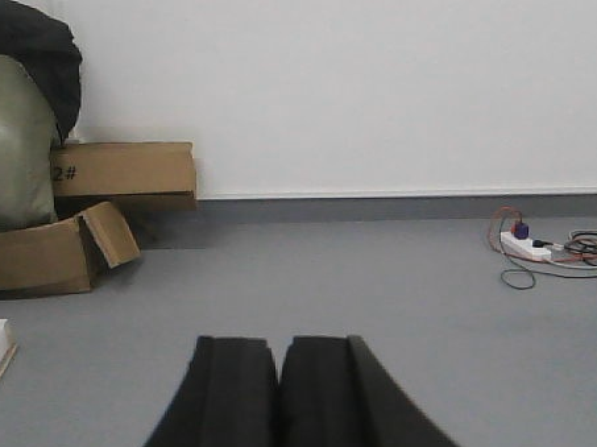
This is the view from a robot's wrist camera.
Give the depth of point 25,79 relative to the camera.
It's 2049 mm away.
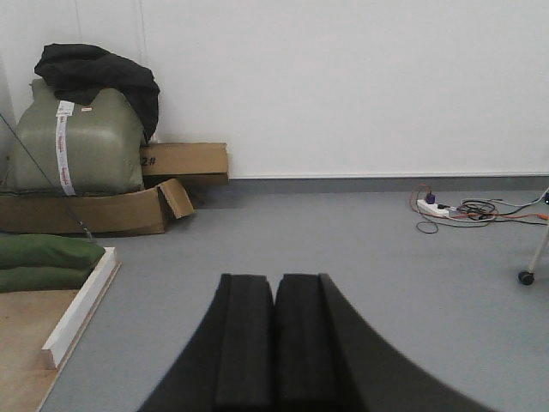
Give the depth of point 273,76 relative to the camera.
It's 2471 mm away.
